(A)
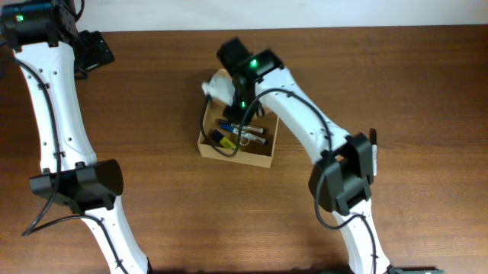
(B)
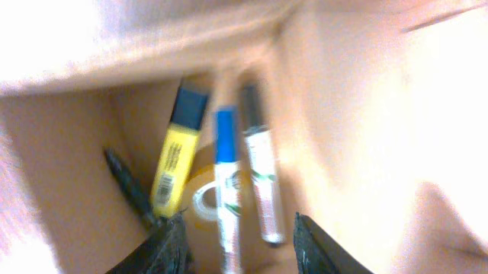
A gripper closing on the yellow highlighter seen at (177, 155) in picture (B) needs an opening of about 1.0 inches.
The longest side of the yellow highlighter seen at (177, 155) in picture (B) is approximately 4.4 inches.
